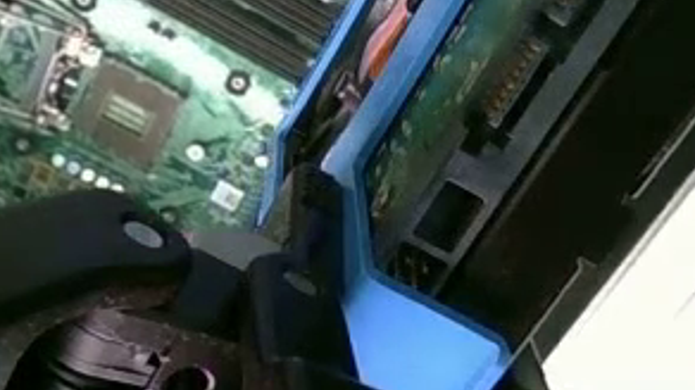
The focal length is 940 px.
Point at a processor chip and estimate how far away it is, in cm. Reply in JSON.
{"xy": [127, 115], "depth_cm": 42.9}
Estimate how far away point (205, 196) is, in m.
0.45
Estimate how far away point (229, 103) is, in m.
0.43
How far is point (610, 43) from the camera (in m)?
0.12
